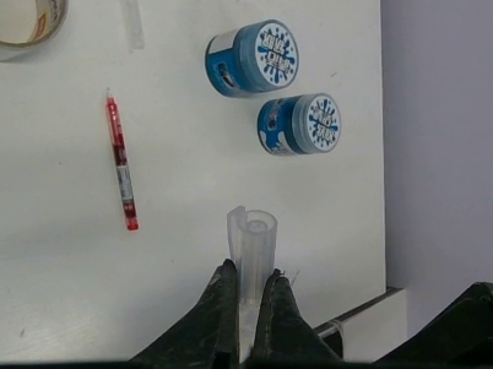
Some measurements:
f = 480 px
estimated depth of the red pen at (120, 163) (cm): 41.6
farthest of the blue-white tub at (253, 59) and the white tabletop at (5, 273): blue-white tub
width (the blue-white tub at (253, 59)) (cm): 6.1
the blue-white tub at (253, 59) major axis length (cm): 9.3
